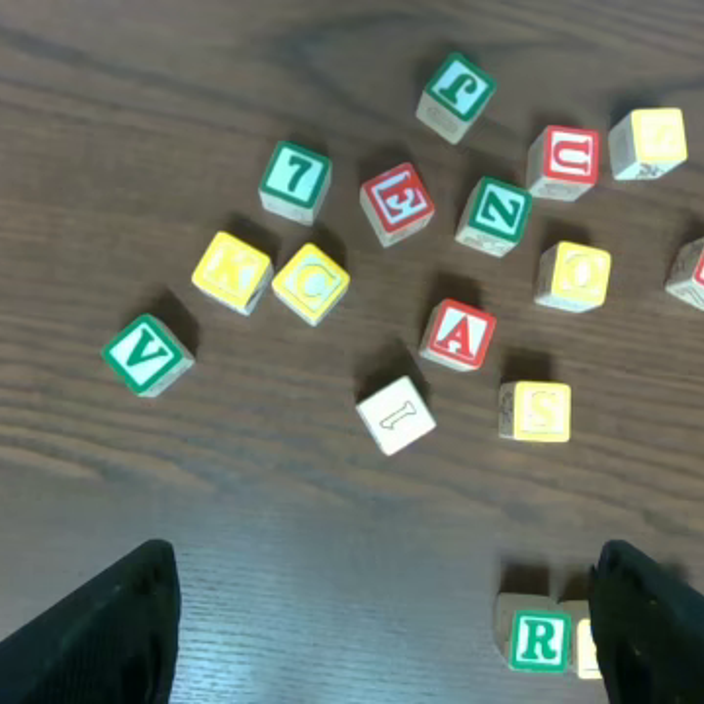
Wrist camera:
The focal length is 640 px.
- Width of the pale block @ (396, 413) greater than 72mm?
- Nope.
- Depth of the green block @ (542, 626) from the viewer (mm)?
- 320mm.
